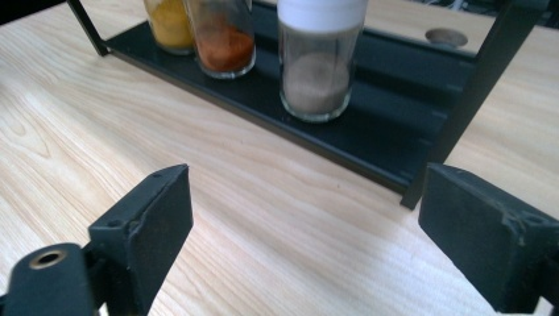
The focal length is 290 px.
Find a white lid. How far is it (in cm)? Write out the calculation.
Location: (311, 16)
Edges: (278, 16), (364, 16)
Apparent size = 364 − 278 = 86 px
True size ≈ 5.5 cm
Depth = focal length × true size ÷ apparent size = 290 × 5.5 ÷ 86 = 18.5 cm
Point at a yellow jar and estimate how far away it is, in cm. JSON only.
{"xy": [169, 23], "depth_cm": 29.4}
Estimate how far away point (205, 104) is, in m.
0.288
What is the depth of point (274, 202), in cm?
21.2
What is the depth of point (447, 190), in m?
0.084
